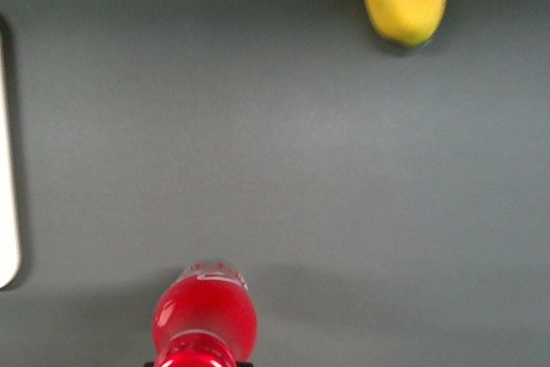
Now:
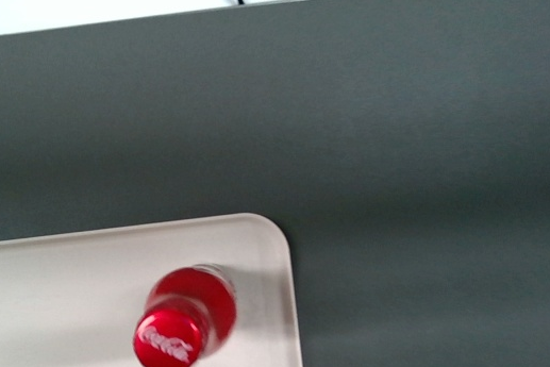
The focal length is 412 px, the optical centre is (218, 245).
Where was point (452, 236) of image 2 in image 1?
[155, 36]
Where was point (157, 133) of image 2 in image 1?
out of view
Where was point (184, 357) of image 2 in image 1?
moved
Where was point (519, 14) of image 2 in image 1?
out of view
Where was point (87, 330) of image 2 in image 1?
out of view
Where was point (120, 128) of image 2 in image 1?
out of view
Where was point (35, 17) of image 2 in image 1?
out of view
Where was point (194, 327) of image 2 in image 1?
moved
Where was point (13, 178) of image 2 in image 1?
out of view
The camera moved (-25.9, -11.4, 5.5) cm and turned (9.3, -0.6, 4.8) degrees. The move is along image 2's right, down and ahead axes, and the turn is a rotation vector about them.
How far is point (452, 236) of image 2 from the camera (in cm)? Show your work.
In image 1: (155, 36)
Lens distortion: small
Corrected for the turn = (155, 36) rotated by (-9.3, 0.6, -4.8) degrees = (150, 120)
Parallax in x = 150 - 452 = -302 px
Pixels from centre = 150 - 218 = -68 px
Depth = (focal length * move right - pixels from centre * move ahead) / parallax = (412 * (-25.9) - (-68) * 5.5) / (-302) = (-10670.8 - (-374)) / (-302) = -10296.8 / (-302) = 34.1 cm
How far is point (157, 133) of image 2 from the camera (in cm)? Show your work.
In image 1: out of view, so can't triangulate
Depth by eye ≈ 34.5 cm
